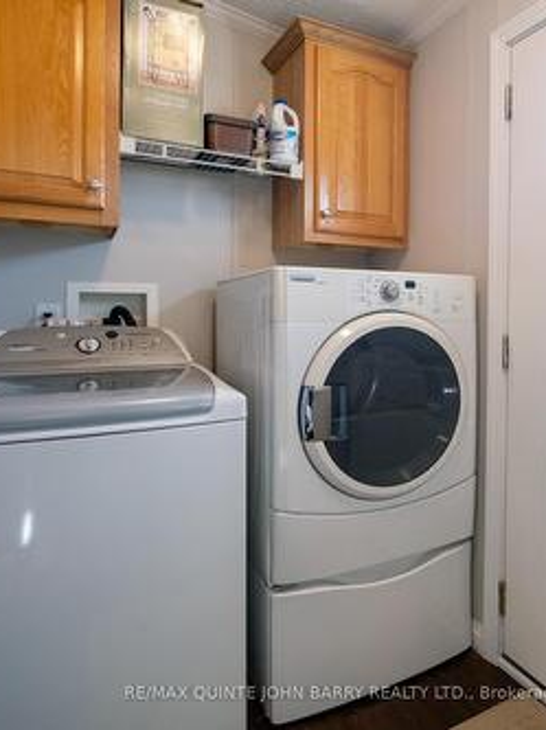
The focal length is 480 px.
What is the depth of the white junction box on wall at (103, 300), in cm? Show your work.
Endpoints: (65, 303), (159, 304)
True size ≈ 34.3 cm
Size in the image = √((159 − 65)² + (304 − 303)²) = 94 px
Depth = focal length × true size / size in the image = 480 × 34.3 / 94 = 175.1 cm
